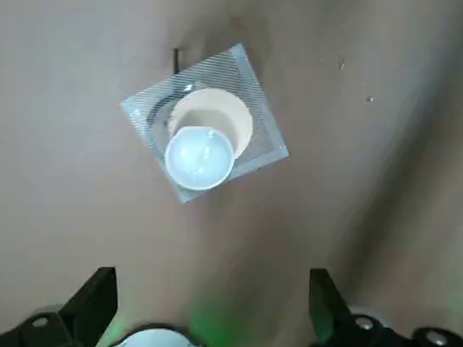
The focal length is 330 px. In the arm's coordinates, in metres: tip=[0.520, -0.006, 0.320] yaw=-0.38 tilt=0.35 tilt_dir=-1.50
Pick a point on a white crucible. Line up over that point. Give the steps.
White crucible: pixel (201, 158)
Spot straight below the gripper: (197, 143)
Offset right in the picture ~ 0.003 m
Offset up in the picture ~ -0.015 m
Picture right, in the arm's axes = (cos(yaw), sin(yaw)) = (cos(-0.38), sin(-0.38)) = (0.929, -0.371)
Picture up, in the arm's axes = (-sin(yaw), cos(yaw)) = (0.371, 0.929)
Move = offset right * picture right + offset up * picture up = 0.003 * (0.929, -0.371) + (-0.015) * (0.371, 0.929) = (-0.003, -0.015) m
New position = tip + move = (0.520, -0.006) + (-0.003, -0.015) = (0.517, -0.021) m
Length of the move = sqrt((-0.003)**2 + (-0.015)**2) = 0.015 m
Already lined up (within 0.02 m)? 0.015 < 0.02, so yes
